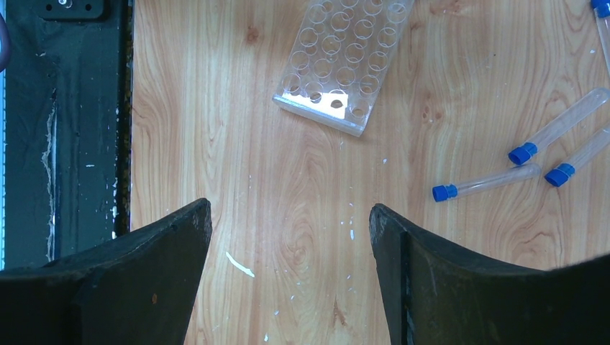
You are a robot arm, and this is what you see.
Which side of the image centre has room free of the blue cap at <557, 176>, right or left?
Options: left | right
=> left
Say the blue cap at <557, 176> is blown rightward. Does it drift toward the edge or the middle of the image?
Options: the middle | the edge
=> the edge
